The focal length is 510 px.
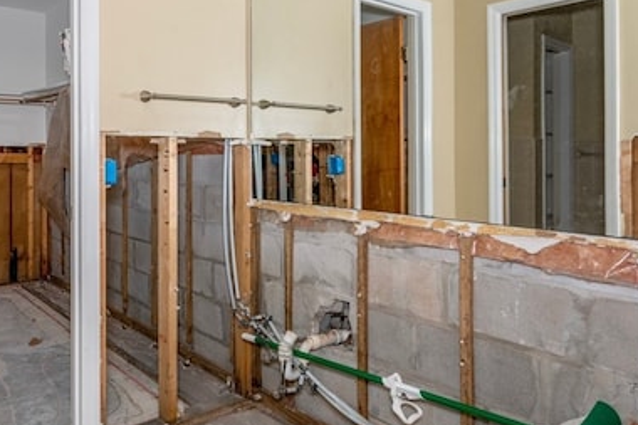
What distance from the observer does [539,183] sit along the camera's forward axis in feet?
5.34

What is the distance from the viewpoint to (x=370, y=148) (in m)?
2.12

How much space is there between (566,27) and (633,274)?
2.28ft

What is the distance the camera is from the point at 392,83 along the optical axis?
205 cm

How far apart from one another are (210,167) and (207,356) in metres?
1.03

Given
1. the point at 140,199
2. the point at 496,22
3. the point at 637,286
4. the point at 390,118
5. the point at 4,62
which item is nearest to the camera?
the point at 637,286

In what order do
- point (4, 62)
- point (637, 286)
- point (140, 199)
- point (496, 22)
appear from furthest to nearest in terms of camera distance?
point (4, 62), point (140, 199), point (496, 22), point (637, 286)

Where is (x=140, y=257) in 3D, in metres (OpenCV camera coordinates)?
(-1.15, 0.29, 3.19)

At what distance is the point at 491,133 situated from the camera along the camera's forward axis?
69.7 inches

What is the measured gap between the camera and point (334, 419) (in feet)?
7.28

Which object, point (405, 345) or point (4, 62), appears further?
point (4, 62)

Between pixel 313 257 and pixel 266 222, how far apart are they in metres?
0.33

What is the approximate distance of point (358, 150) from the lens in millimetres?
2157

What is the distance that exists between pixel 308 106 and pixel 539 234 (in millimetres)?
1123

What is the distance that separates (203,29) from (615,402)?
6.39 ft

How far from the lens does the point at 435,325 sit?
6.12ft

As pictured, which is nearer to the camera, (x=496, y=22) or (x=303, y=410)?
(x=496, y=22)

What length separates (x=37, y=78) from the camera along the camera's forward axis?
447 cm

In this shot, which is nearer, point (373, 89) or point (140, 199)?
point (373, 89)

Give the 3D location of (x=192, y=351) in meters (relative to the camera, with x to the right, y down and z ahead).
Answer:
(-0.72, 0.77, 2.88)

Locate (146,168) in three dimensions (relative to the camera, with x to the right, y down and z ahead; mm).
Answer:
(-1032, -262, 2938)

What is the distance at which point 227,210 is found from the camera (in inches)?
97.1

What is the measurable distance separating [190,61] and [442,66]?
105 centimetres
